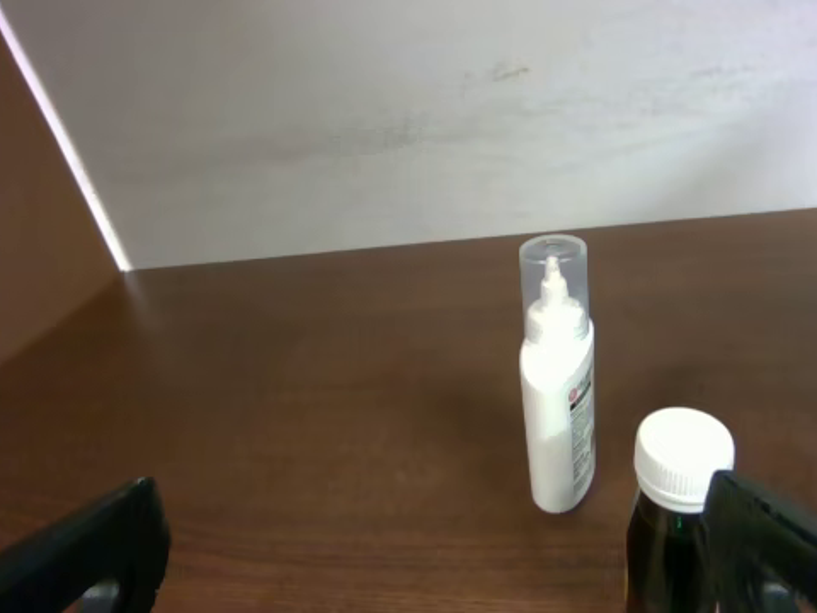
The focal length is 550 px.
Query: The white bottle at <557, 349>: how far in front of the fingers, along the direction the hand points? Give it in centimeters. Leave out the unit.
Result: 14.2
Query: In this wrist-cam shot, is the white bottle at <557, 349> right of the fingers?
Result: Yep
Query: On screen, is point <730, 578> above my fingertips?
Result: Nope
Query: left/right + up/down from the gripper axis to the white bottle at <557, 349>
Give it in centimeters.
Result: right: 5.3; down: 5.3
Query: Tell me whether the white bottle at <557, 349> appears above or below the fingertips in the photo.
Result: Above
